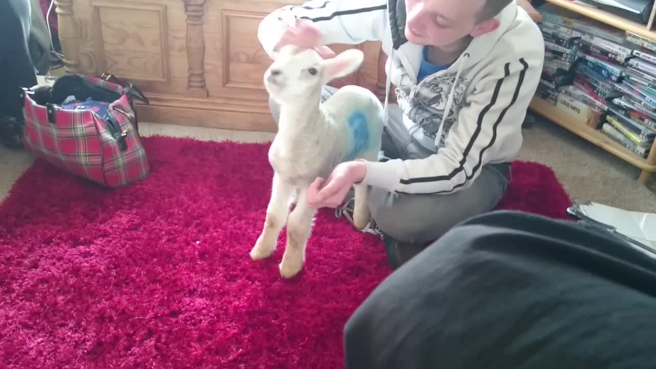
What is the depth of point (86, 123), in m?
1.376
